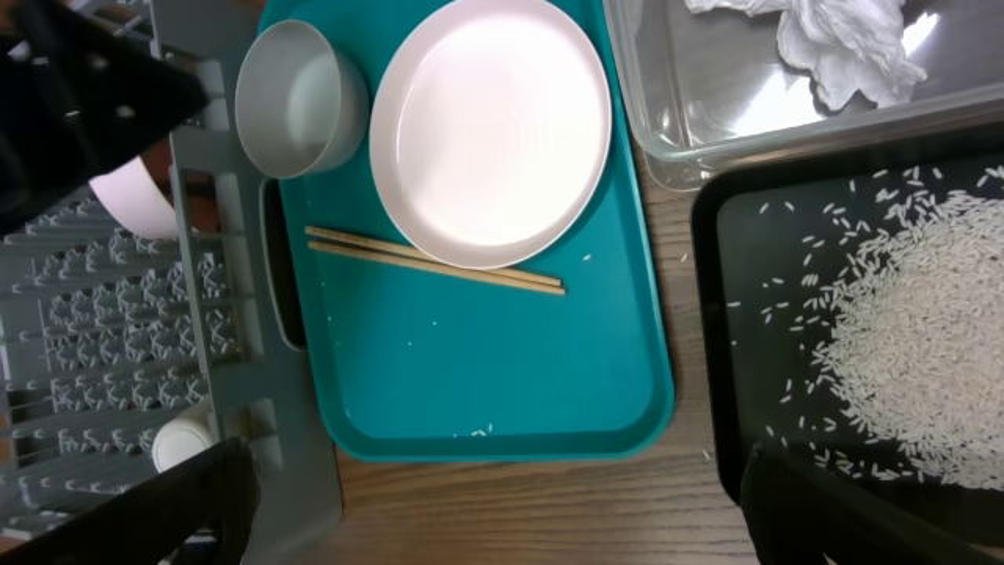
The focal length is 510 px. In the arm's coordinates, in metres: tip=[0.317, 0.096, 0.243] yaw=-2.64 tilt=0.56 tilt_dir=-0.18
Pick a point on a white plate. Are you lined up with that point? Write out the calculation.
White plate: pixel (490, 126)
Where the gripper would land: (674, 306)
Gap right in the image ≈ -0.128 m
Gap up in the image ≈ 0.120 m
Image right, in the arm's axes = (cos(yaw), sin(yaw)) = (cos(-2.64), sin(-2.64)) = (-0.877, -0.481)
Image up, in the arm's axes = (-sin(yaw), cos(yaw)) = (0.481, -0.877)
Move = gap right × image right + gap up × image up = -0.128 × (-0.877, -0.481) + 0.120 × (0.481, -0.877) = (0.170, -0.044) m
Goal = tip + move = (0.317, 0.096) + (0.170, -0.044) = (0.487, 0.052) m
Length of the move = √(0.170² + (-0.044)²) = 0.176 m
Lined up (within 0.02 m)? 0.176 ≥ 0.02, so no
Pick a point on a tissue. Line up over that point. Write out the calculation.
Tissue: pixel (838, 33)
Where the gripper would land: (674, 306)
Gap right in the image ≈ 0.074 m
Gap up in the image ≈ 0.134 m
Image right, in the arm's axes = (cos(yaw), sin(yaw)) = (cos(-2.64), sin(-2.64)) = (-0.877, -0.481)
Image up, in the arm's axes = (-sin(yaw), cos(yaw)) = (0.481, -0.877)
Move = gap right × image right + gap up × image up = 0.074 × (-0.877, -0.481) + 0.134 × (0.481, -0.877) = (0.000, -0.153) m
Goal = tip + move = (0.317, 0.096) + (0.000, -0.153) = (0.317, -0.057) m
Length of the move = √(0.000² + (-0.153)²) = 0.153 m
Lined up before the move (within 0.02 m)? 0.153 ≥ 0.02, so no
